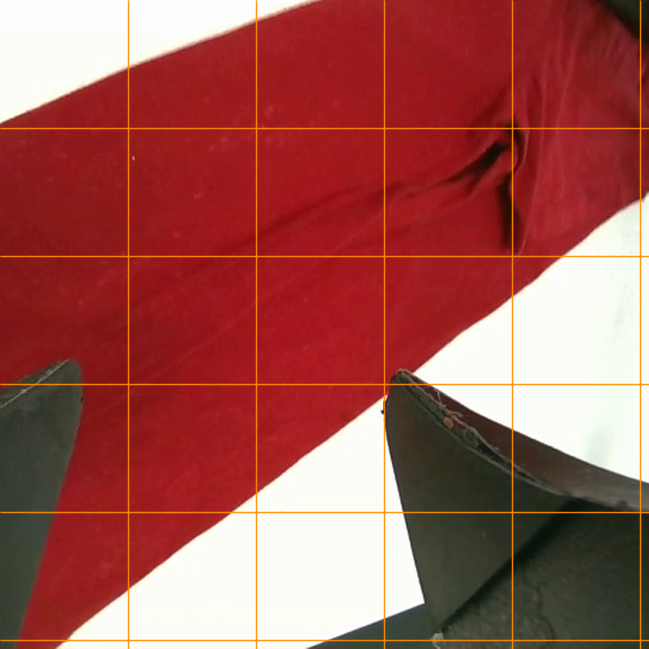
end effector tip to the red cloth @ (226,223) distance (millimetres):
137
